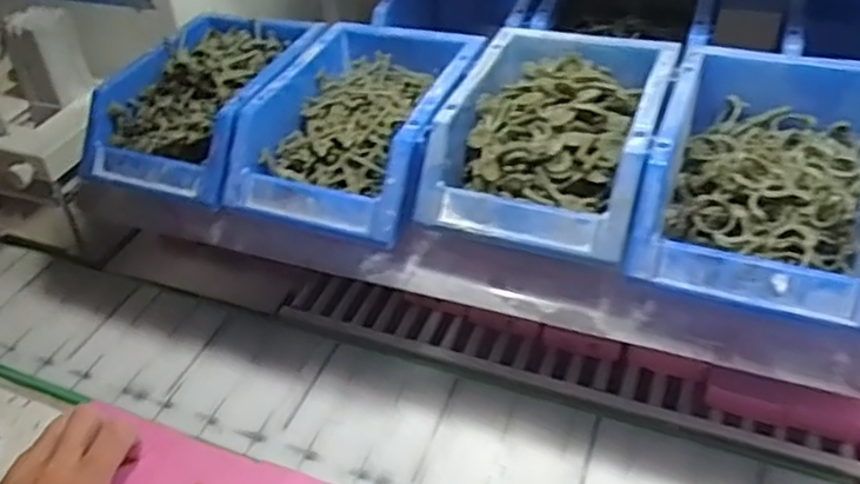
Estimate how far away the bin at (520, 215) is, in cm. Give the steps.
Edge pixels: (568, 32), (518, 247)
Physical size ≈ 13.9 cm
Apparent size = √((568 − 518)² + (247 − 32)²) = 221 px
Focal length ≈ 750 px
Depth = focal length × physical size ÷ apparent size = 750 × 13.9 ÷ 221 = 47.2 cm
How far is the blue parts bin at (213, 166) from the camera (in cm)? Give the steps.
Edge pixels: (81, 175), (322, 26)
Physical size ≈ 21.4 cm
Apparent size = √((322 − 81)² + (175 − 26)²) = 283 px
Depth = focal length × physical size ÷ apparent size = 750 × 21.4 ÷ 283 = 56.7 cm
